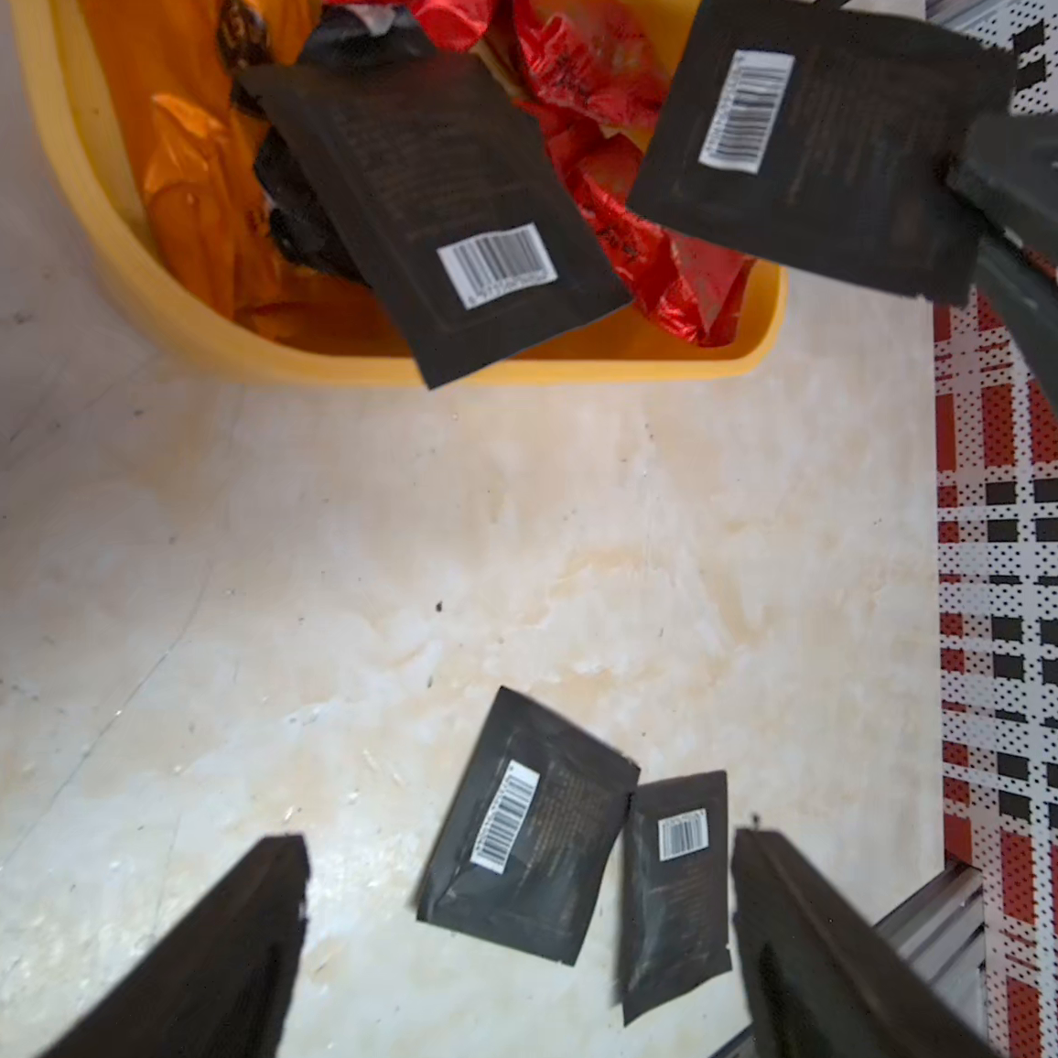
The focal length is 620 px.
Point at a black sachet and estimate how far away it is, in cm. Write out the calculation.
Position in the image: (817, 163)
Endpoints: (670, 95), (948, 169)
Size in pixels = sqrt((948 - 670)^2 + (169 - 95)^2) = 288 px
Actual size: about 7.7 cm
Distance = focal length * actual size / size in pixels = 620 * 7.7 / 288 = 16.6 cm
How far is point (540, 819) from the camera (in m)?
0.24
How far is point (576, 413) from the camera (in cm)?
26.7
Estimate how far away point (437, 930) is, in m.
0.22
